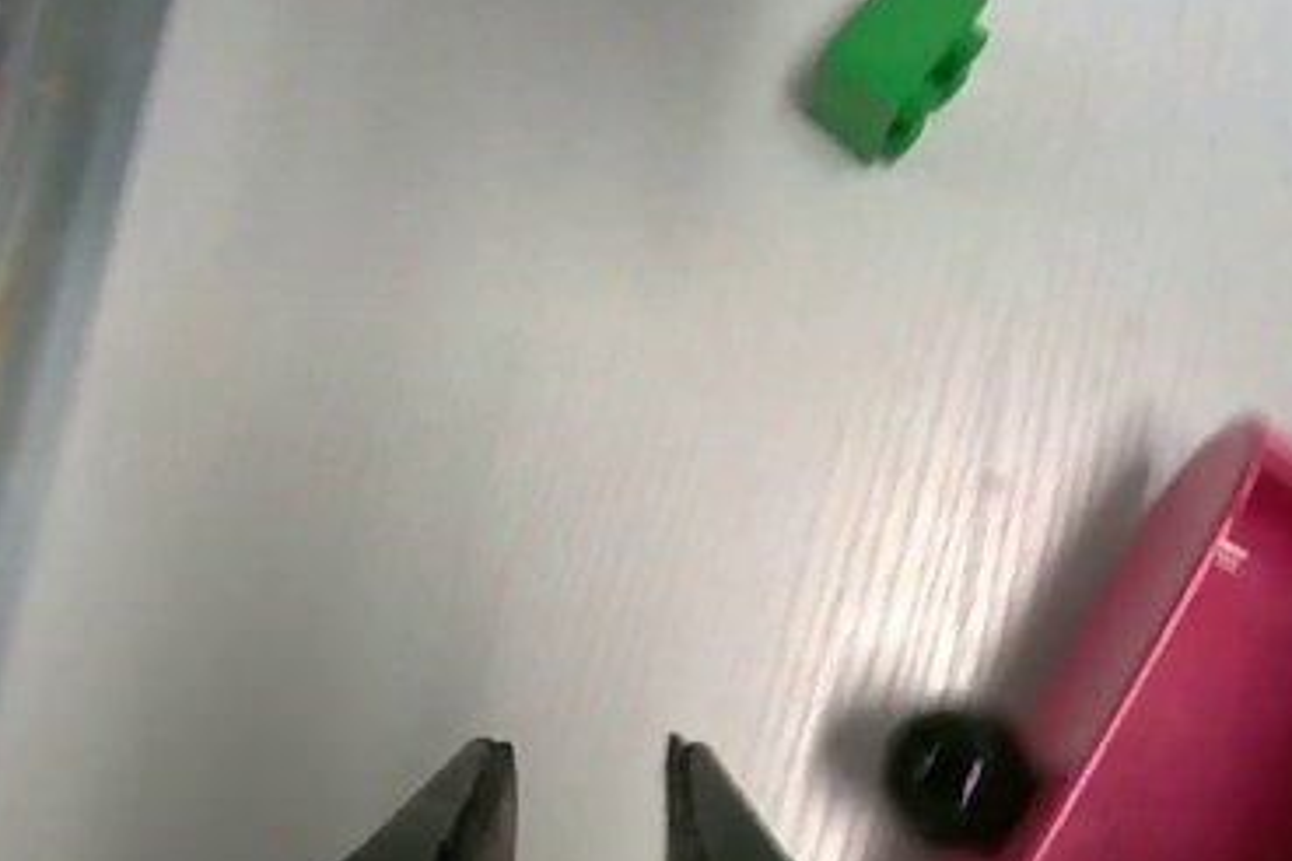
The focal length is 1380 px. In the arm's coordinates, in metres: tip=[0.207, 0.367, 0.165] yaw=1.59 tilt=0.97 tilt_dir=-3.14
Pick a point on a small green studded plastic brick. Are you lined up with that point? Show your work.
Small green studded plastic brick: at (912, 40)
Going straight down, the gripper lands at: (599, 753)
Error right in the picture ≈ 0.062 m
Error up in the picture ≈ 0.144 m
Picture right, in the arm's axes = (cos(yaw), sin(yaw)) = (cos(1.59), sin(1.59)) = (-0.019, 1.000)
Picture up, in the arm's axes = (-sin(yaw), cos(yaw)) = (-1.000, -0.019)
Move = error right × picture right + error up × picture up = 0.062 × (-0.019, 1.000) + 0.144 × (-1.000, -0.019) = (-0.145, 0.059) m
Target = tip + move = (0.207, 0.367) + (-0.145, 0.059) = (0.062, 0.426) m
Length of the move = √((-0.145)² + 0.059²) = 0.157 m
Lined up (within 0.02 m)? 0.157 ≥ 0.02, so no
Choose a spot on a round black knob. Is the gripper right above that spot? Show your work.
Round black knob: at (961, 778)
Going straight down, the gripper lands at: (599, 753)
Error right in the picture ≈ 0.068 m
Error up in the picture ≈ -0.003 m
Picture right, in the arm's axes = (cos(yaw), sin(yaw)) = (cos(1.59), sin(1.59)) = (-0.019, 1.000)
Picture up, in the arm's axes = (-sin(yaw), cos(yaw)) = (-1.000, -0.019)
Move = error right × picture right + error up × picture up = 0.068 × (-0.019, 1.000) + (-0.003) × (-1.000, -0.019) = (0.002, 0.068) m
Target = tip + move = (0.207, 0.367) + (0.002, 0.068) = (0.209, 0.435) m
Length of the move = √(0.002² + 0.068²) = 0.068 m
Lined up (within 0.02 m)? 0.068 ≥ 0.02, so no
